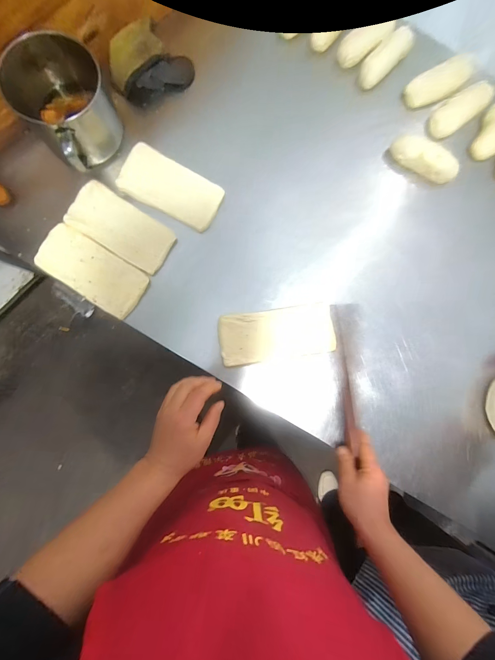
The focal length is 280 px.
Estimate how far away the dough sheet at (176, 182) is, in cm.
50.4
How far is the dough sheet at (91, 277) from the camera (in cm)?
48.2
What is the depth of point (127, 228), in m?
0.478
